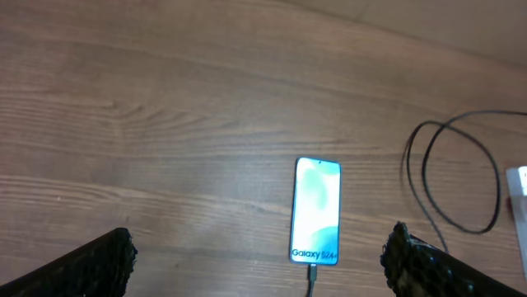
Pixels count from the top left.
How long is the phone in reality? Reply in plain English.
close to 0.156 meters
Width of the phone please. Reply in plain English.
The phone: about 0.075 meters.
